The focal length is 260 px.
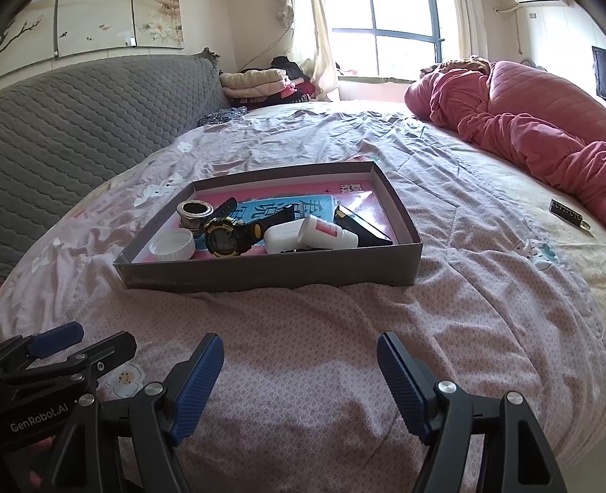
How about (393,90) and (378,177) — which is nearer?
(378,177)

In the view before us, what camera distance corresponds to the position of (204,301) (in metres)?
0.215

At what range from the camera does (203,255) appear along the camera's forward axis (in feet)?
0.828

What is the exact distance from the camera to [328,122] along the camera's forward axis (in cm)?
78.2

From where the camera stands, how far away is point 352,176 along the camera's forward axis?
38.0cm

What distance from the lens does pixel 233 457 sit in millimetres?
105

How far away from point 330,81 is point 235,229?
8.642 ft

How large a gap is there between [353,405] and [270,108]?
5.942ft

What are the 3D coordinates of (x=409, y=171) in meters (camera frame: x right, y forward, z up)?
(0.187, 0.414, 0.137)

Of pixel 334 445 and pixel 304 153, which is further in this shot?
pixel 304 153

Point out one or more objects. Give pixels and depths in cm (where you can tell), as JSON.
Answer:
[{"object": "pink quilt", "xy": [546, 132]}, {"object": "grey padded headboard", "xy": [76, 119]}, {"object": "white ribbed lid", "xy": [173, 246], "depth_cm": 23.9}, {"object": "shallow grey box", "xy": [272, 271], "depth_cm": 20.4}, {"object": "metal ring", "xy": [195, 211]}, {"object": "white bottle", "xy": [317, 238], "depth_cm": 20.3}]

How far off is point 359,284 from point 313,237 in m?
0.054

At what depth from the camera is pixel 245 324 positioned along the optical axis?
19.1cm

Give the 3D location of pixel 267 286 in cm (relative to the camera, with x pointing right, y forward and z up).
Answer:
(-3.0, 21.4, -3.4)

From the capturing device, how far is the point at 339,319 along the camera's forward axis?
18.2 cm

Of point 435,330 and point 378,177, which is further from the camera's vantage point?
point 378,177

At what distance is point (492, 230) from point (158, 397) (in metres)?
0.330

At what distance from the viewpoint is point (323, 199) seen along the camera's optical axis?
1.108 feet
